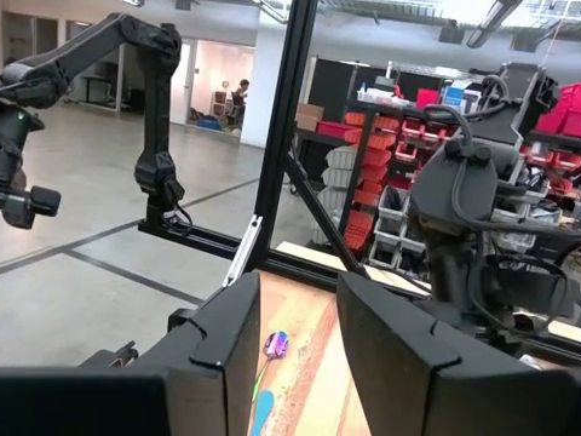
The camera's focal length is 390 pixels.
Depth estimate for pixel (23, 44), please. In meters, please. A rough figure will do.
Its depth is about 4.53 m.
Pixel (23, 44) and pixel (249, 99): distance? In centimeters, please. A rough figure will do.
Roughly 287 cm.
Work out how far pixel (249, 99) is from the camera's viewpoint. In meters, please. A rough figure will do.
About 4.93 m.
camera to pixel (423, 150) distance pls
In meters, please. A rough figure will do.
Pixel (423, 150) sits about 2.23 m away.
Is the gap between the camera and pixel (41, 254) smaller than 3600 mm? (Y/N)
Y.
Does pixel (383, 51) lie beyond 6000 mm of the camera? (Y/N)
N.
